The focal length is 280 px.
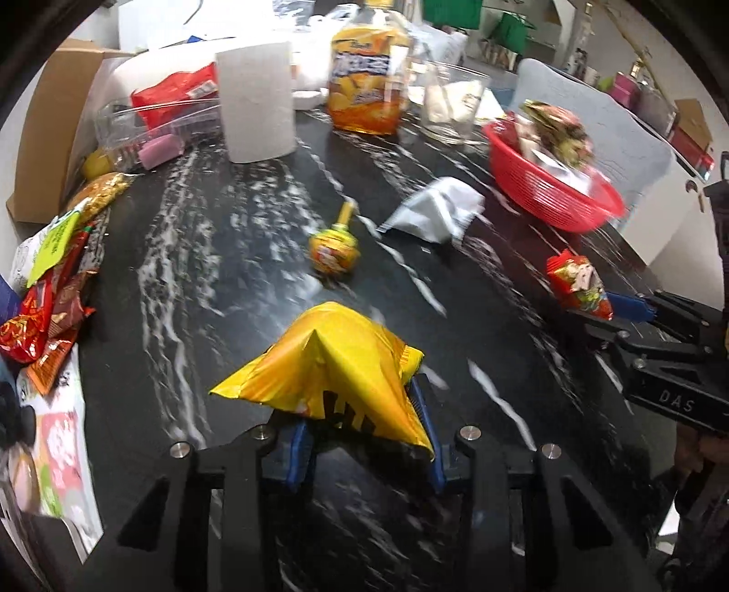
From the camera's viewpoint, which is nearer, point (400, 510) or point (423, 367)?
point (400, 510)

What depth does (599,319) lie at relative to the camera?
0.364ft

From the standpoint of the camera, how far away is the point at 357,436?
11.6 centimetres

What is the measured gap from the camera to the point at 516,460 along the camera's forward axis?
0.07 metres

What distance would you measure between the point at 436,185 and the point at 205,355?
0.18 metres

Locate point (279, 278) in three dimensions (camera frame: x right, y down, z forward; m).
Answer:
(-0.051, -0.018, 0.163)

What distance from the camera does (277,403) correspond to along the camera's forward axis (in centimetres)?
7.3

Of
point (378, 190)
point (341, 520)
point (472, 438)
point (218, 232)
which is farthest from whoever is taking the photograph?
point (378, 190)

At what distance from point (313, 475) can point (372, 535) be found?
38 mm

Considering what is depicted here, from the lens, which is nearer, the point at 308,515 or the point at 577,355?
the point at 308,515

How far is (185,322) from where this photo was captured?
0.14 m

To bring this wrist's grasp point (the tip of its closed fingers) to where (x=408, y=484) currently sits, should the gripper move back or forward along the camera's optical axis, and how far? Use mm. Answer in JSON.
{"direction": "back", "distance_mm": 25}

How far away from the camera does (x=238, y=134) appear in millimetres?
216

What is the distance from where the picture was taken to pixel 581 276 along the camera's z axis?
129 mm

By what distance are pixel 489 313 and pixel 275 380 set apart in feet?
0.45

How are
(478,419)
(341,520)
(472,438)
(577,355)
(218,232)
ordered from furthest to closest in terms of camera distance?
(218,232) > (577,355) > (478,419) > (341,520) > (472,438)

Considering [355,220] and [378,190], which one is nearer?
[355,220]

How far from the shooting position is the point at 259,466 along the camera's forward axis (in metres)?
0.06

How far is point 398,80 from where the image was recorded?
0.24 metres

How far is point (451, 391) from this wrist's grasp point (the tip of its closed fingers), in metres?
0.04

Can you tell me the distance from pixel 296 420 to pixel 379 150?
288 mm

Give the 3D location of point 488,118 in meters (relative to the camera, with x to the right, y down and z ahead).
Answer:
(0.212, -0.322, 0.360)

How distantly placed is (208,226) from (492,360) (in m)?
0.22

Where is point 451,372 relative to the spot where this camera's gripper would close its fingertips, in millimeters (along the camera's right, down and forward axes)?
(46, -1, 7)

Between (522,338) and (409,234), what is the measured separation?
10.5 centimetres

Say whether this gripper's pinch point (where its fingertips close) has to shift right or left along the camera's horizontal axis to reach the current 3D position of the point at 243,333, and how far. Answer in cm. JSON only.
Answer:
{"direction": "left", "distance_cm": 6.4}

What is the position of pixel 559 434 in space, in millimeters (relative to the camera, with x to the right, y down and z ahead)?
(111, 71, 118)
